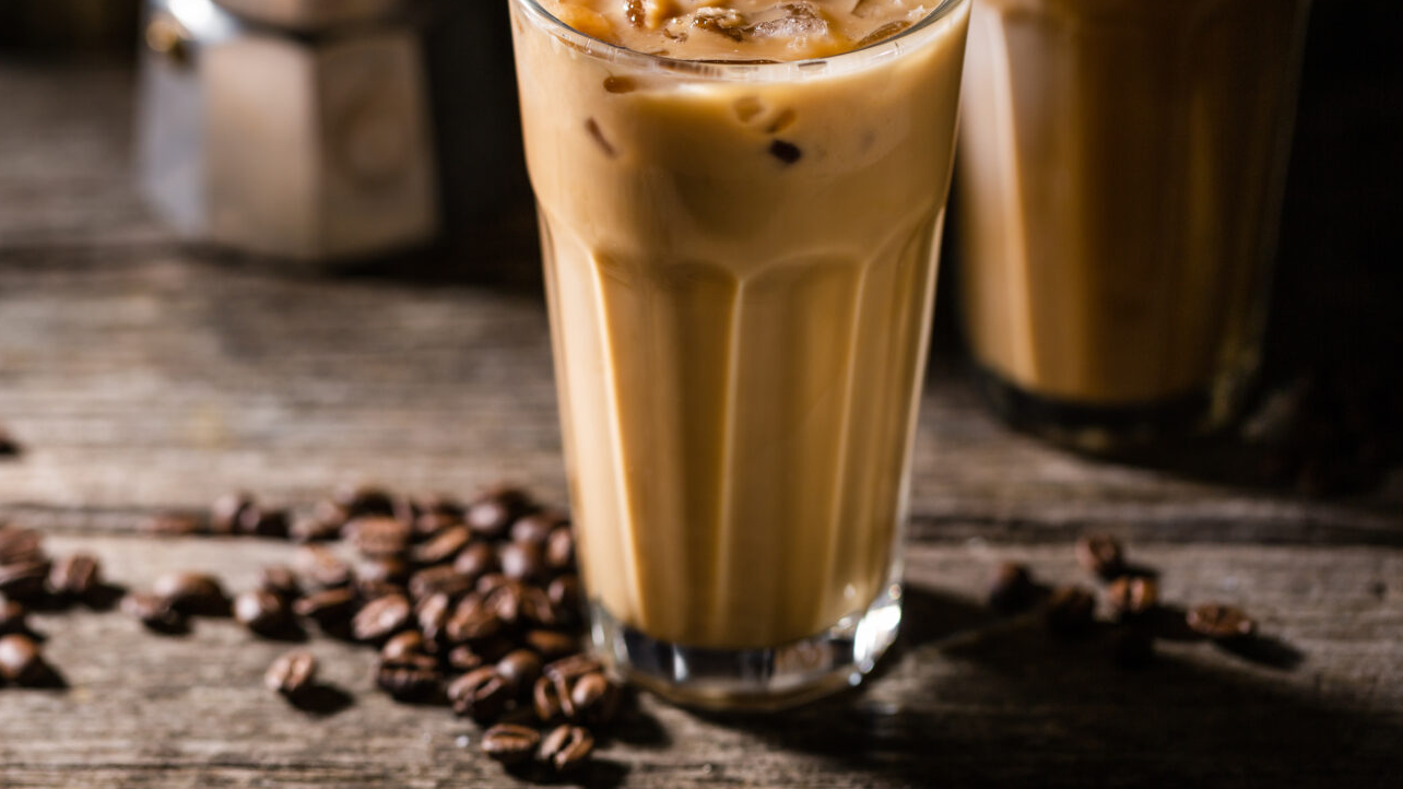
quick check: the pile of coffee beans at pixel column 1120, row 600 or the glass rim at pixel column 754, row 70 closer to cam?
the glass rim
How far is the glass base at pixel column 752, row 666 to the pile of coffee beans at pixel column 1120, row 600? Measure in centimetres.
7.9 cm
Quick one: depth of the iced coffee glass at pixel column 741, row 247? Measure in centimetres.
49.6 cm
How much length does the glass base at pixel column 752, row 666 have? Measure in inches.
2.2 in
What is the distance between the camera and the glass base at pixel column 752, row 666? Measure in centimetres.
54.8 cm
